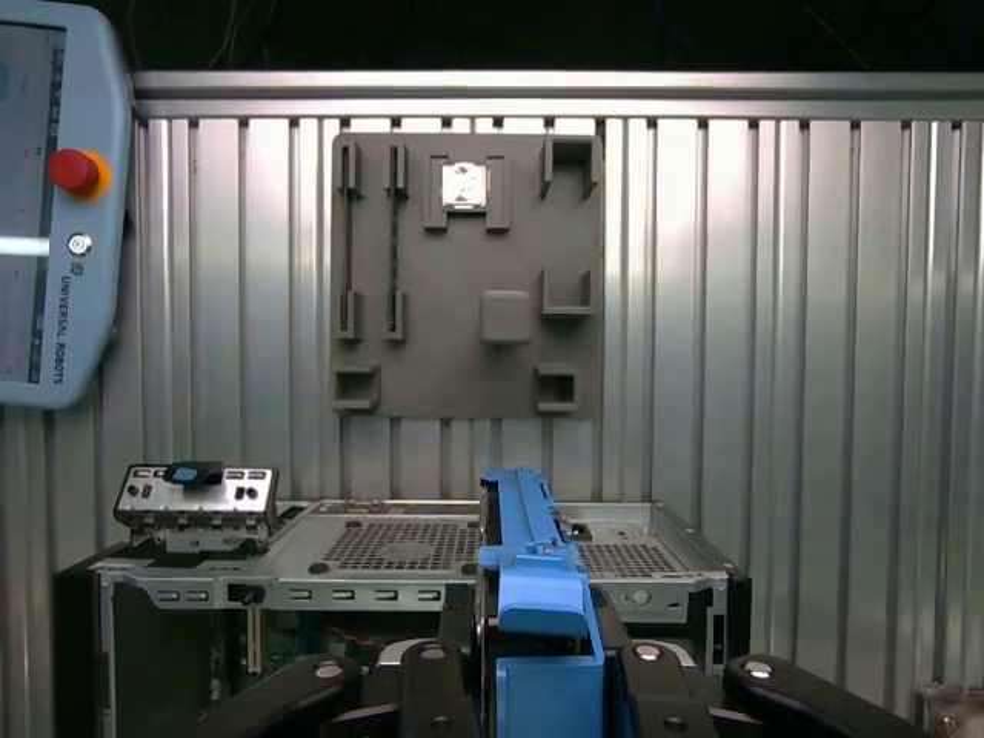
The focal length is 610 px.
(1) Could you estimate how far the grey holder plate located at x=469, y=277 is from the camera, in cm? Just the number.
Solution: 46.7
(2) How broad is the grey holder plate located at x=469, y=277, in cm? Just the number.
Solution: 20.4
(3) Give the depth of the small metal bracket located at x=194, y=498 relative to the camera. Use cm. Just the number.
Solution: 34.8
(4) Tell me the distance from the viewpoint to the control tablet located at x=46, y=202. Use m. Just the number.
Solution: 0.441
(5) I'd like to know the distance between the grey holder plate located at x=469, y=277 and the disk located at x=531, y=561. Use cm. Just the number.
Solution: 35.1
